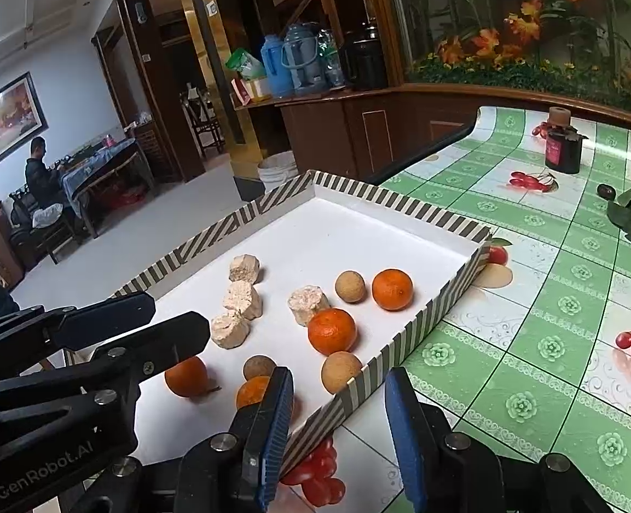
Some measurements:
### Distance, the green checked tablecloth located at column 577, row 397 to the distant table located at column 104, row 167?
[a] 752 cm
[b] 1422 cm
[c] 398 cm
c

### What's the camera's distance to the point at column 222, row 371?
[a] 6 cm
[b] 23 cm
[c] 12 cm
b

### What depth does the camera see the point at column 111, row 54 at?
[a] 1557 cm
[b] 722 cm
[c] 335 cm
c

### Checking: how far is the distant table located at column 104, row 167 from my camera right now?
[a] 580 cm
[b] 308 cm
b

